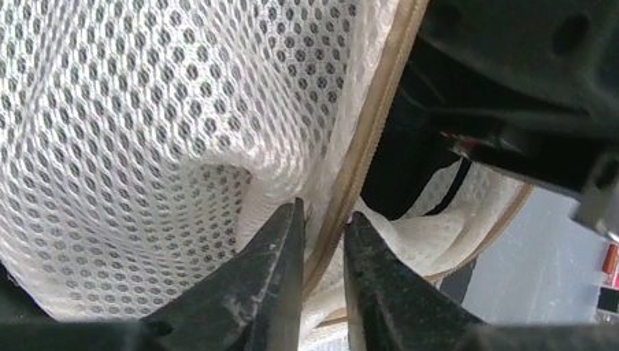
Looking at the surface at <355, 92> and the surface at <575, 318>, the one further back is the surface at <575, 318>.
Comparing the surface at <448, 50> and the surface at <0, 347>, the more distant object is the surface at <448, 50>.
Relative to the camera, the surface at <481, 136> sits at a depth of 15.3 centimetres.
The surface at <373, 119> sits 12.0 centimetres from the camera.
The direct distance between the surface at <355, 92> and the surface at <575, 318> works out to 66.9 centimetres.
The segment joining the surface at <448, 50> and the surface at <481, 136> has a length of 3.8 centimetres.
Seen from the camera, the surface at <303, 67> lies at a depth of 13.3 centimetres.
